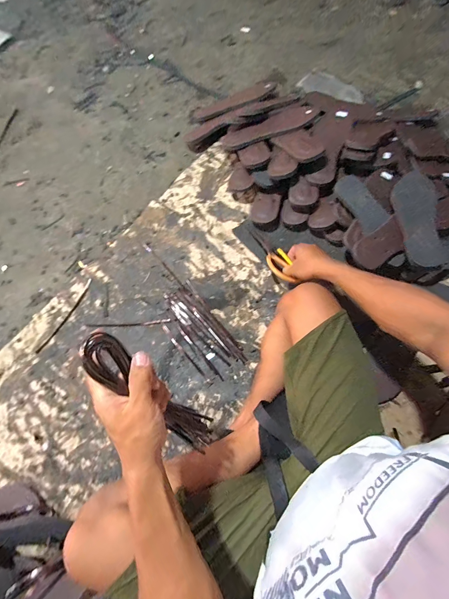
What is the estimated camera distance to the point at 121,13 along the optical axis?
1.070m

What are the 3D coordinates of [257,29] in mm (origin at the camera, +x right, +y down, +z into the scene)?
(122, -999, 1024)

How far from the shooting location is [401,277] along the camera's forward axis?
0.643 meters

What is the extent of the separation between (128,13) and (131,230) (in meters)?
0.957

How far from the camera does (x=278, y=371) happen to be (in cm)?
56.0

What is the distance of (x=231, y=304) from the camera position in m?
0.707

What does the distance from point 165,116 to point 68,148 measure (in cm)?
32.8

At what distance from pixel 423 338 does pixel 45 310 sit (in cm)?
81.9

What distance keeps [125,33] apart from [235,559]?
155.9 centimetres

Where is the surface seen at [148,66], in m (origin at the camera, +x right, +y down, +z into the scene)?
(-0.266, -0.813, 0.966)

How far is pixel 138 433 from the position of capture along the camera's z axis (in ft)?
0.953

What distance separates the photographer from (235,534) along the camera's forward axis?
17.10 inches

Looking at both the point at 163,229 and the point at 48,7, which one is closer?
the point at 163,229

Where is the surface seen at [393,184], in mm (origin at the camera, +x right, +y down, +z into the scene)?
(422, -288, 693)

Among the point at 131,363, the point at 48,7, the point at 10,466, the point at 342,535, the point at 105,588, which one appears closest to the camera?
the point at 342,535

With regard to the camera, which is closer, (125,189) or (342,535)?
(342,535)

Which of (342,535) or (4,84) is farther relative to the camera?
(4,84)

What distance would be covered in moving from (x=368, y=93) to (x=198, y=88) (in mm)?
588

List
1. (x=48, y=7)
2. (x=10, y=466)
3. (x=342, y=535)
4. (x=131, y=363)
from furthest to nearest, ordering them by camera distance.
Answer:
(x=48, y=7)
(x=10, y=466)
(x=131, y=363)
(x=342, y=535)

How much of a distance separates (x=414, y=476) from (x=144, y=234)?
74.3 cm

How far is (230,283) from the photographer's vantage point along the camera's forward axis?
71.6 cm

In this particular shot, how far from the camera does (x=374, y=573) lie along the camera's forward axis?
0.182 m

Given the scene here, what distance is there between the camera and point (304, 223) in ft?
2.389
